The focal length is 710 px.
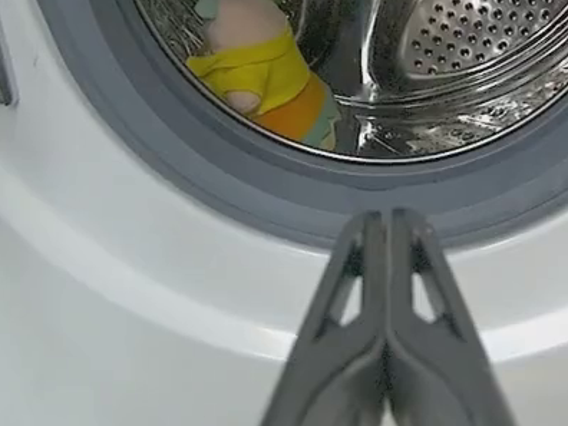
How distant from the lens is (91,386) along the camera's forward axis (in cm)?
49.7

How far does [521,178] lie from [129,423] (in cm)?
31.8

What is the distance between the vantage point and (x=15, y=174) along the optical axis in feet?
1.403

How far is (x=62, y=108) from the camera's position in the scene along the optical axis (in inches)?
15.80

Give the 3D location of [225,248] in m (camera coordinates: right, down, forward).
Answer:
(-0.035, 0.022, 0.440)

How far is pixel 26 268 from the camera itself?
444 millimetres

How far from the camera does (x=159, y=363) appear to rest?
18.68 inches

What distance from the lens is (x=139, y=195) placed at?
1.401ft

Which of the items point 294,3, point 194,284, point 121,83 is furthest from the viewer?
point 294,3

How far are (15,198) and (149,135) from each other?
0.091 metres

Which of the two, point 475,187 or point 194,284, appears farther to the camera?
point 194,284

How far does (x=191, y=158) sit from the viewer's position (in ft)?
1.331

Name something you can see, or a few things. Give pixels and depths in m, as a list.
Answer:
- plush laundry (258, 72): 0.560 m

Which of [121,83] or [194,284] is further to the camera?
[194,284]

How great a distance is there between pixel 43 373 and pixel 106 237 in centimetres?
11.6

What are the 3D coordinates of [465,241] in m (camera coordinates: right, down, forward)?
(0.106, 0.018, 0.406)

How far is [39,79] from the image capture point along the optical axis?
1.293ft

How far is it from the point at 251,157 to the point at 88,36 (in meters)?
0.126
